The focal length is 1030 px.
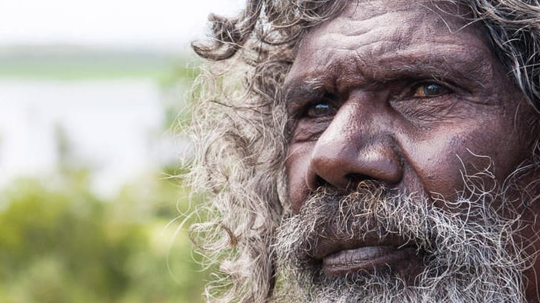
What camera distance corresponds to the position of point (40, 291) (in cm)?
1629

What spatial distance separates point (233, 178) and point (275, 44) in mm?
327

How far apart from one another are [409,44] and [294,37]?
0.32m

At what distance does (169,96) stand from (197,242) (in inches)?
672

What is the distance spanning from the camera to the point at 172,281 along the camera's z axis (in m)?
17.5

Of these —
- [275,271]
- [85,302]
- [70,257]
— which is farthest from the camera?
[70,257]

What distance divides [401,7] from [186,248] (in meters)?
13.9

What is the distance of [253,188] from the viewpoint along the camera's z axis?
214 centimetres

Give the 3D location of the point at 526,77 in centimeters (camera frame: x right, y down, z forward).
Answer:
(41, -12, 172)

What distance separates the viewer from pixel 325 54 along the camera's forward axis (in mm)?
1778

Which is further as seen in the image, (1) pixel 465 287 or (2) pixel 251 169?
(2) pixel 251 169

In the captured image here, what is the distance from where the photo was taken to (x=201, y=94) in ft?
7.83

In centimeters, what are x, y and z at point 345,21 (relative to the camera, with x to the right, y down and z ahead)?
(13, -22, 179)

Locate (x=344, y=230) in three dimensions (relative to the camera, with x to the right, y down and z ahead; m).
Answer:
(0.12, 0.13, 1.68)

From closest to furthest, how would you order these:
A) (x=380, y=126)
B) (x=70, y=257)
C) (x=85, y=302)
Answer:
1. (x=380, y=126)
2. (x=85, y=302)
3. (x=70, y=257)

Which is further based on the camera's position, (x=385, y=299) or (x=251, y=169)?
(x=251, y=169)

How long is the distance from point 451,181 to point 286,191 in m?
0.48

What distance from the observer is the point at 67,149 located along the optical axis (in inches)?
832

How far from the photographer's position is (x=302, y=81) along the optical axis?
1.82 metres

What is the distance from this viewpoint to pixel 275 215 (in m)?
2.11

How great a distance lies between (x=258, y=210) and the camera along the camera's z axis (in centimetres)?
213

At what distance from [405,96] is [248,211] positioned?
0.56 metres
